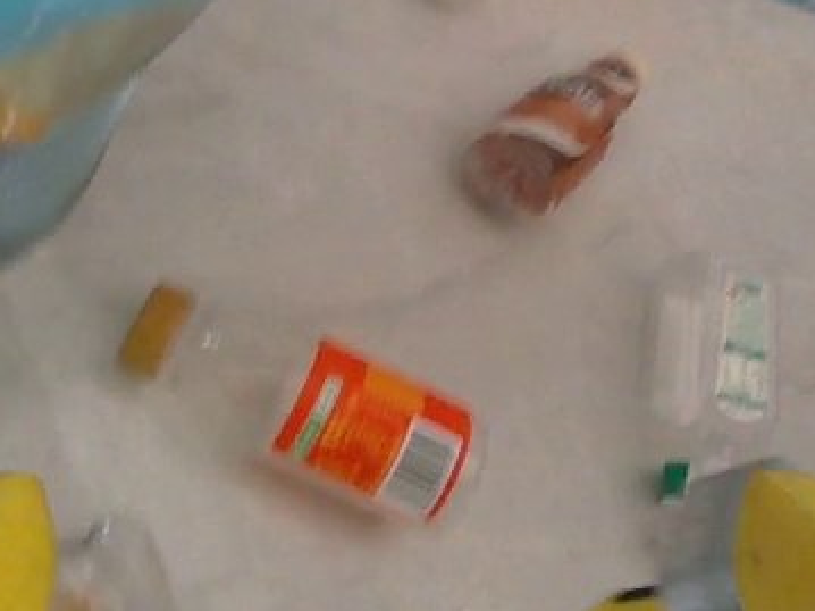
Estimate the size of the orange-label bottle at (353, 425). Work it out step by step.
True size ≈ 7.7 cm
Endpoints: (294, 396), (458, 478)
Size in the image = sqrt((458 - 294)^2 + (478 - 396)^2) = 183 px
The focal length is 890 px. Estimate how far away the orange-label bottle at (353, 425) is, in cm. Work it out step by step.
Distance from the camera = focal length * true size / size in the image = 890 * 7.7 / 183 = 37.4 cm
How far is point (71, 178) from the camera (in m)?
0.37
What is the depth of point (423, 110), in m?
0.53
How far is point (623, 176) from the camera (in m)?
0.57
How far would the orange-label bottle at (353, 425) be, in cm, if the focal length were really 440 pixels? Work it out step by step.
Distance from the camera = focal length * true size / size in the image = 440 * 7.7 / 183 = 18.5 cm
